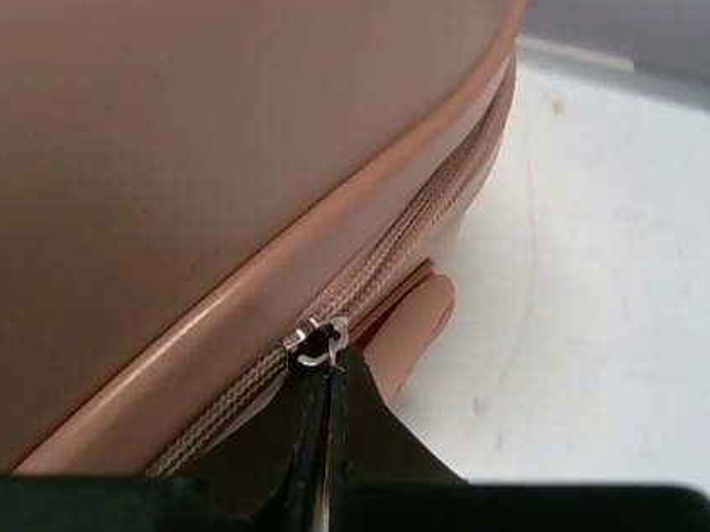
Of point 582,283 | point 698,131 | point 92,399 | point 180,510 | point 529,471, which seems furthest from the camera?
point 698,131

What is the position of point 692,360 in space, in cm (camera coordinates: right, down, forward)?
(12.9, 3.6, 25.0)

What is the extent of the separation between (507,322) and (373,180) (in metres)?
0.15

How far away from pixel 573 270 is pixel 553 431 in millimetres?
70

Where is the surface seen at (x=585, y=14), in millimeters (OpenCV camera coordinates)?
(120, -130, 345)

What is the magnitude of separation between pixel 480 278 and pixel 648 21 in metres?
0.18

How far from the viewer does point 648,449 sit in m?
0.23

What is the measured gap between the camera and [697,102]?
0.33m

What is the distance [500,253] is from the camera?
0.27 metres

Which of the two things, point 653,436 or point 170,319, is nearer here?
point 170,319

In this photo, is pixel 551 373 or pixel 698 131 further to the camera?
pixel 698 131

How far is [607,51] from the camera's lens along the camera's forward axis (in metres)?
0.35

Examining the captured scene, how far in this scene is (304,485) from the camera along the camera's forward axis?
76mm

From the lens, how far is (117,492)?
0.108ft

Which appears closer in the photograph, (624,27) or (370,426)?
(370,426)

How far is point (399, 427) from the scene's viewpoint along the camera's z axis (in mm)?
97

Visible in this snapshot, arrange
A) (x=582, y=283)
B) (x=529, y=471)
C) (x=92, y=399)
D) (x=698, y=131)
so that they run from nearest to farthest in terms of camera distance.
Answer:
(x=92, y=399), (x=529, y=471), (x=582, y=283), (x=698, y=131)

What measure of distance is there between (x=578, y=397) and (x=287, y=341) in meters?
0.16

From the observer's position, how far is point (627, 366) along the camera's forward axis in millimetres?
248

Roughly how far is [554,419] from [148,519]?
224 millimetres

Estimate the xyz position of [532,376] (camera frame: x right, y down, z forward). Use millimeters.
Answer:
(66, 41, 244)

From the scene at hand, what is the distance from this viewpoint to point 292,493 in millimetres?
72

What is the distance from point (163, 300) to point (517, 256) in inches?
7.78
